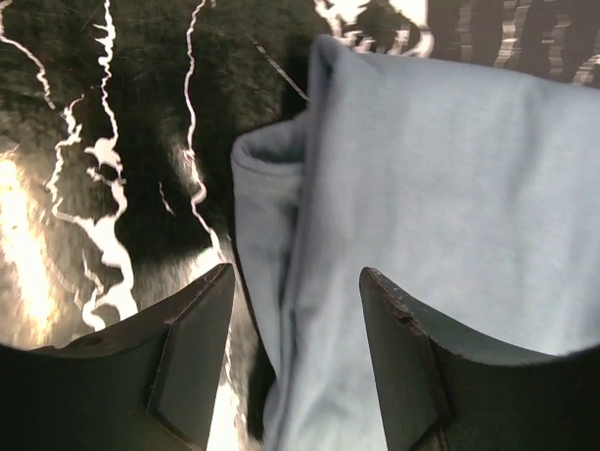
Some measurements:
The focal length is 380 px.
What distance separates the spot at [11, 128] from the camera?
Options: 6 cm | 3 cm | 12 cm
12 cm
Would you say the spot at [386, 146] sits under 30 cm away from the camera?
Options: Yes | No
Yes
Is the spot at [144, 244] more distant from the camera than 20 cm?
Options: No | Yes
No
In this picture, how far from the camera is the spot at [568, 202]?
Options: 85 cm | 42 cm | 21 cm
21 cm
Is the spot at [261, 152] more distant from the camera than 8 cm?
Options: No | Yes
Yes
